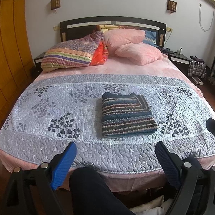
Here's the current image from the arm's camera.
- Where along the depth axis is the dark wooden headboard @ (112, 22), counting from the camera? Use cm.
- 140.6 cm
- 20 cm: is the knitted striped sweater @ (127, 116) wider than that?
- yes
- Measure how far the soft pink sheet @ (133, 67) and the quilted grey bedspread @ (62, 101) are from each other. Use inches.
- 29.9 in
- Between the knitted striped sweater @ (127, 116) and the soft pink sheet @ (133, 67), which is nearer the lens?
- the knitted striped sweater
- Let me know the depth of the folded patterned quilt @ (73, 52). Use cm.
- 85.7 cm
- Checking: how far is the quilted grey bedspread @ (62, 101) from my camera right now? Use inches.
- 25.4 in
